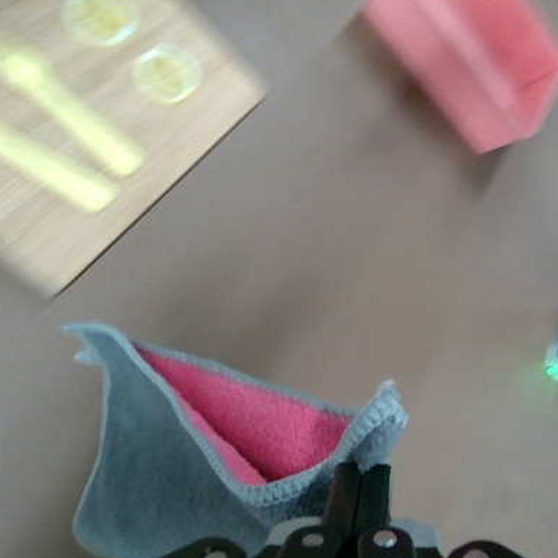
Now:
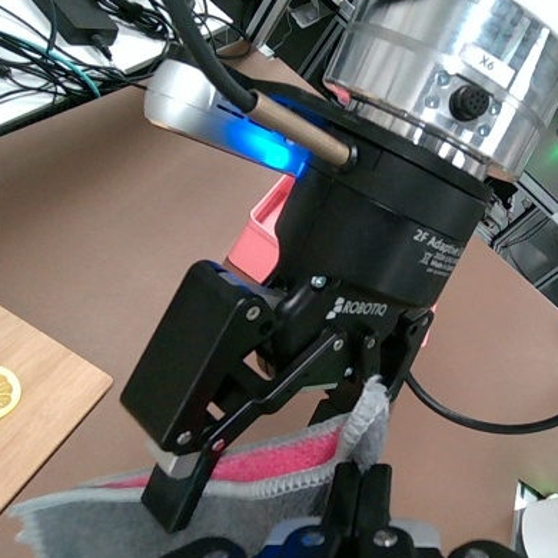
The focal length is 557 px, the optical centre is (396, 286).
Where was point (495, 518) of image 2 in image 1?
[548, 308]
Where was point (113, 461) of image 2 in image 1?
[260, 166]
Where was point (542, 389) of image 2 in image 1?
out of view
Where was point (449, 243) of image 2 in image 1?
moved
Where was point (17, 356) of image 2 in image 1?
[189, 53]
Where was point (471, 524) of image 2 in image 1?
[529, 305]
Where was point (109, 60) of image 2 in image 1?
out of view
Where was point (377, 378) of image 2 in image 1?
moved
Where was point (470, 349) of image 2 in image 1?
out of view
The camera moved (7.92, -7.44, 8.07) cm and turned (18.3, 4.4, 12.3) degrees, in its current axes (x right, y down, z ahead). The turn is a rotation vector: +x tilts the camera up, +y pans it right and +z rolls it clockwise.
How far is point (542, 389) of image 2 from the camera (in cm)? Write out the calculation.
In image 1: out of view, so can't triangulate
Depth by eye: about 124.2 cm
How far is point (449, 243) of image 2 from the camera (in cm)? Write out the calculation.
In image 1: it moved, so can't triangulate
Depth by eye: about 25.2 cm
